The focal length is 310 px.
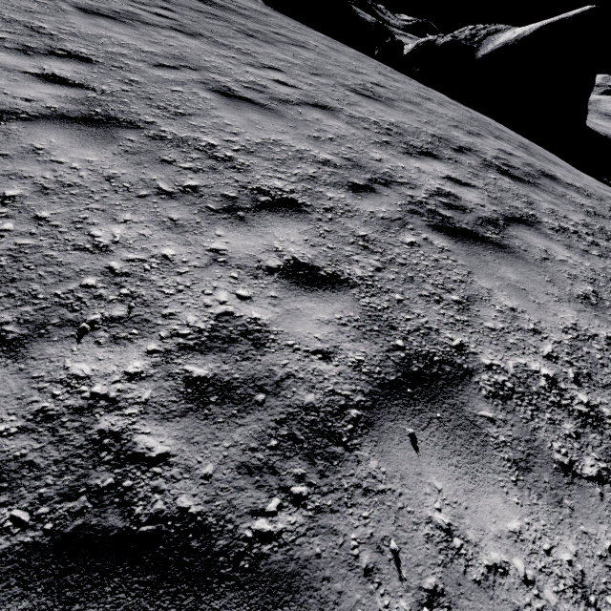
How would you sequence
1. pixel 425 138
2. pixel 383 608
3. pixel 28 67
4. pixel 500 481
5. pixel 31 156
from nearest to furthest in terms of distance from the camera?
pixel 383 608 < pixel 500 481 < pixel 31 156 < pixel 28 67 < pixel 425 138

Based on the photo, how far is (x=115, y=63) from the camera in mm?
4594

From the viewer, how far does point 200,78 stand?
514cm

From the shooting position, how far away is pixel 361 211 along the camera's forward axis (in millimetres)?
3486

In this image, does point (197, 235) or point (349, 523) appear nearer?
point (349, 523)

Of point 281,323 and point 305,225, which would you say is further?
point 305,225

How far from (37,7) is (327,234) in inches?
285

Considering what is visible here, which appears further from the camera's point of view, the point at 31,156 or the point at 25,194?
the point at 31,156

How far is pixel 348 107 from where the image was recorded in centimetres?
644

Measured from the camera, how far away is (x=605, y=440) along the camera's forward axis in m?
2.14

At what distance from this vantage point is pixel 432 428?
1853 mm

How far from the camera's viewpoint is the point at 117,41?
17.5ft

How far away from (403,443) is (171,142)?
3.71 meters

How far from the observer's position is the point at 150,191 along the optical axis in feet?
8.90

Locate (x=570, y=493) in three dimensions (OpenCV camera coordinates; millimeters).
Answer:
(1560, 1105, 1799)

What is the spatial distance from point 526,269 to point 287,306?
3082 mm

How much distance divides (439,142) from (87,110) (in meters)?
6.32

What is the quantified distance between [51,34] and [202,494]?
6.95 m

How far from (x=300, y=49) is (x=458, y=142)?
6037 mm

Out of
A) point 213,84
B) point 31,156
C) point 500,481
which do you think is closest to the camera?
point 500,481

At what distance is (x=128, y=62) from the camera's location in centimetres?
477

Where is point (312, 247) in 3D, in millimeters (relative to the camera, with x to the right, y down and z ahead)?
(65, -526, 2781)

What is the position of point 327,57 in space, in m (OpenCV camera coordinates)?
(0.71, -7.86, 9.70)
